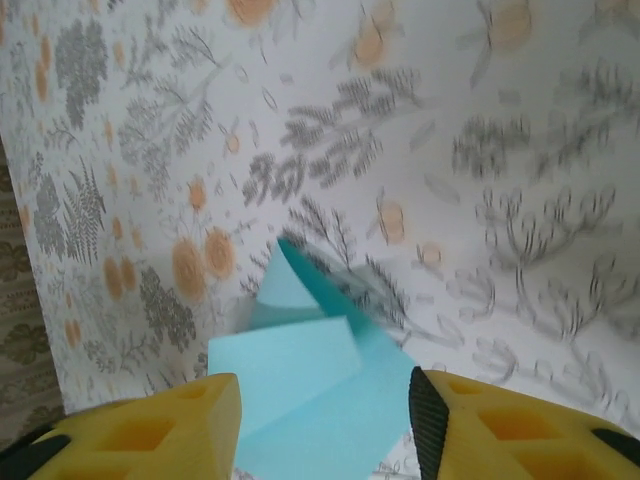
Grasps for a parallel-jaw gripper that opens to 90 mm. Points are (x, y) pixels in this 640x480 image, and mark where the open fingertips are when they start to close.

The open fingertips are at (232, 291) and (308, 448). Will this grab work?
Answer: Yes

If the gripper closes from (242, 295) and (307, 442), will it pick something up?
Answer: Yes

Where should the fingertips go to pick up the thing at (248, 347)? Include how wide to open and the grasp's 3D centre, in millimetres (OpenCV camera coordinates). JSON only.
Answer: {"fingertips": [[239, 292], [324, 437]], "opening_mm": 82, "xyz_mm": [-22, 59, 192]}

